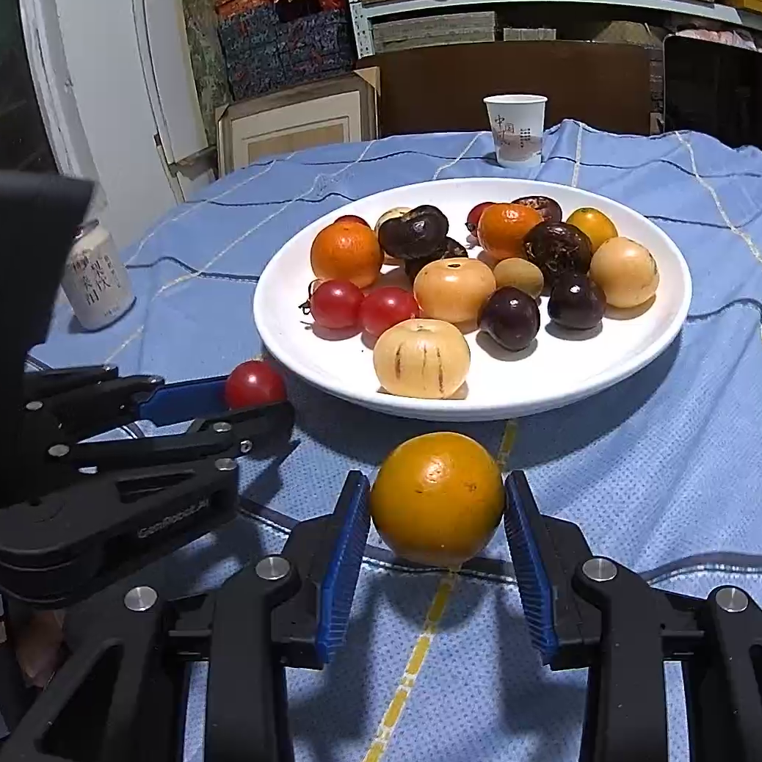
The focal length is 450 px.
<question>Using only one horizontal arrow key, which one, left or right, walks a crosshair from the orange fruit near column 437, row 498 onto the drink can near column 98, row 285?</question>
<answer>Left.</answer>
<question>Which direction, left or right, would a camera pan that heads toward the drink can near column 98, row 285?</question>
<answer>Left.</answer>
